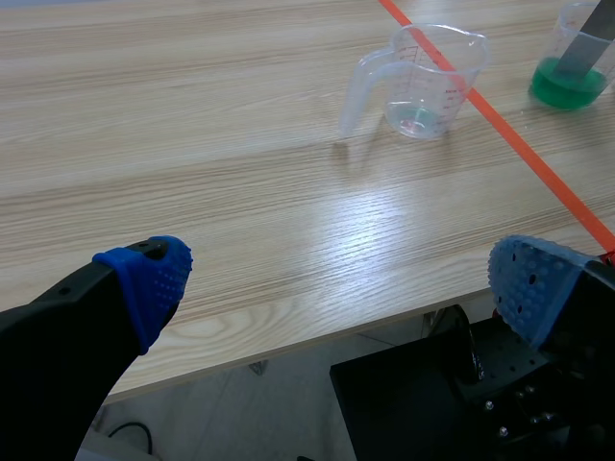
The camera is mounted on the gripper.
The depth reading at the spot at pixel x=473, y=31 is 55.5 cm.
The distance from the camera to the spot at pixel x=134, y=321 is 9.0 cm.
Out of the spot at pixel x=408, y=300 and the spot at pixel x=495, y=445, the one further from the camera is the spot at pixel x=495, y=445.
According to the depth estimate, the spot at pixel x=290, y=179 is 36.1 cm from the camera.
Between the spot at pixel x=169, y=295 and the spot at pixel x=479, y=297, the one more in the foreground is the spot at pixel x=169, y=295.
